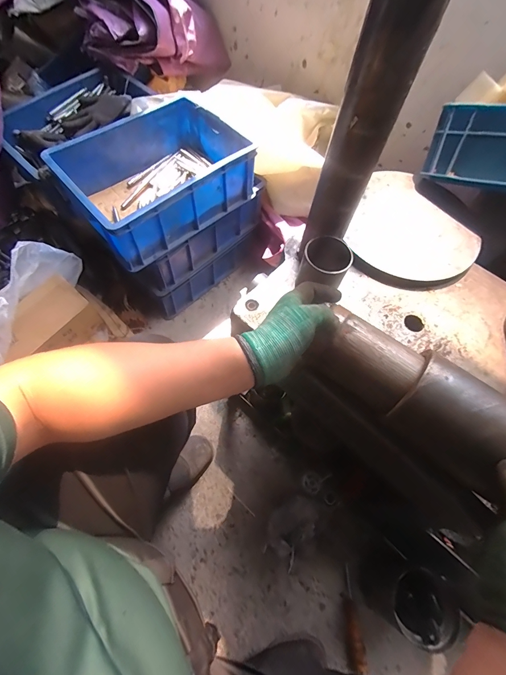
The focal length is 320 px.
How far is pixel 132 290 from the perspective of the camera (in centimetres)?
91.5

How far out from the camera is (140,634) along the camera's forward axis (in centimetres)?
29.5

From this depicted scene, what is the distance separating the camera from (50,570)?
258mm

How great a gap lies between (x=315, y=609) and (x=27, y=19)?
176.1 centimetres

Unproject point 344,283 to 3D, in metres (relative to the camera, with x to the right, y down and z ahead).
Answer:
(0.156, -0.093, 0.550)

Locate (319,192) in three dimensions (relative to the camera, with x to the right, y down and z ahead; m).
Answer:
(0.092, -0.203, 0.442)

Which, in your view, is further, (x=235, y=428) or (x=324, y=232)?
(x=235, y=428)

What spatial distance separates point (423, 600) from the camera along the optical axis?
63.9 cm

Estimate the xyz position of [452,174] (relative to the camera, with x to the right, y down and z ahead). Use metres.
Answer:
(0.359, -0.296, 0.580)

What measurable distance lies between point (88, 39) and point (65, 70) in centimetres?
18.3

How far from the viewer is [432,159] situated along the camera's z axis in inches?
23.64

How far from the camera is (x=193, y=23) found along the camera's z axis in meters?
0.861

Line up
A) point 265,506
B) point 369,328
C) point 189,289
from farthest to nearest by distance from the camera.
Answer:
1. point 189,289
2. point 265,506
3. point 369,328

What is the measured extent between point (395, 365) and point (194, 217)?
1.862 ft

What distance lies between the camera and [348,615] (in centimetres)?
71.6

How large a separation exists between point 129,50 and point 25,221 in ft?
1.963

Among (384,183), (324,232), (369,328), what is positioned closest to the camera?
(369,328)

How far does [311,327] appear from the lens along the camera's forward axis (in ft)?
1.150

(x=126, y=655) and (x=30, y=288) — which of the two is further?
(x=30, y=288)

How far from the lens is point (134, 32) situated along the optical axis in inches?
31.73

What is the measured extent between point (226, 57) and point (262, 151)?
48.2cm

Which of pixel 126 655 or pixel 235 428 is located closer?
pixel 126 655

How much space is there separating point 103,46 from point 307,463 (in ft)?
4.147
